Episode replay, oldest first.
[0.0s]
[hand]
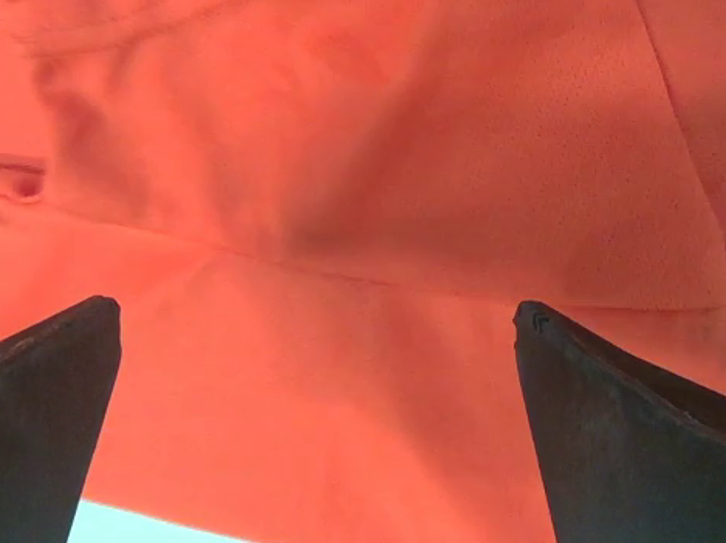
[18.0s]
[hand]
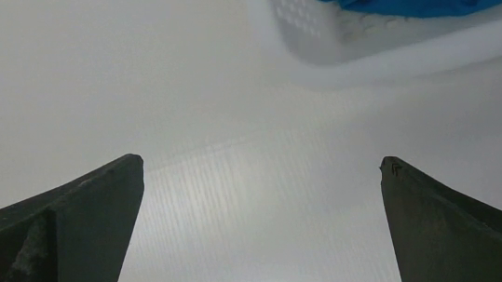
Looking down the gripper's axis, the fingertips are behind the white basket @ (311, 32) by 11.4 cm.
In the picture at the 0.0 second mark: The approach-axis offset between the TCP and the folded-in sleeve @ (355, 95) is 5.7 cm.
